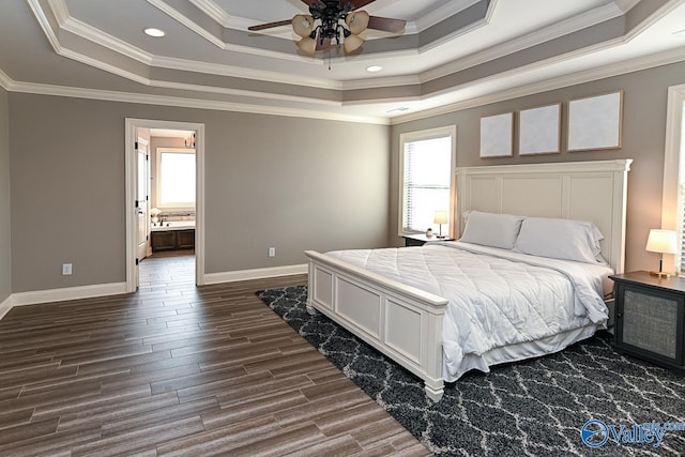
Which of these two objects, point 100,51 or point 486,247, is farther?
point 486,247

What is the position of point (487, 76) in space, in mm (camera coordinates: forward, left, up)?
(4383, -1506, 1578)

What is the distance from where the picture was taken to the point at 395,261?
3.90 m

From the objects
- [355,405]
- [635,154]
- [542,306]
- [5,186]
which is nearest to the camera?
[355,405]

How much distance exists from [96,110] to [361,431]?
468 cm

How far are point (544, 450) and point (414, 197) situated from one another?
4.77m

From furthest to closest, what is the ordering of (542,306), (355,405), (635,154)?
(635,154) → (542,306) → (355,405)

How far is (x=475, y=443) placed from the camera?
2.21 metres

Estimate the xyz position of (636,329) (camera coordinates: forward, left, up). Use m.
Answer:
(3.25, -2.27, -0.78)

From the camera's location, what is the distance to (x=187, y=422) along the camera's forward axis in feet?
7.97

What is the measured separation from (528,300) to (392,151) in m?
4.37

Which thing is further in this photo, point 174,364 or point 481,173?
point 481,173

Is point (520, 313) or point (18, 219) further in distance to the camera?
point (18, 219)

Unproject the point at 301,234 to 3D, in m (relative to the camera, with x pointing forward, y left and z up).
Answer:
(6.45, 0.63, -0.10)

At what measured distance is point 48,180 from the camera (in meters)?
4.78

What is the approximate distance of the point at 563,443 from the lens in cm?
221

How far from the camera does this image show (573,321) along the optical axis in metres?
3.36

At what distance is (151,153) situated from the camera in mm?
9125

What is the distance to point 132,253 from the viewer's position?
5.25 m

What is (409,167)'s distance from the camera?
6715 millimetres

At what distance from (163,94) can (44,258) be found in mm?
2337

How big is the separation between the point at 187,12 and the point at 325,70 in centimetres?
184

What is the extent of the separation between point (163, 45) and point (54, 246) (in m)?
2.68
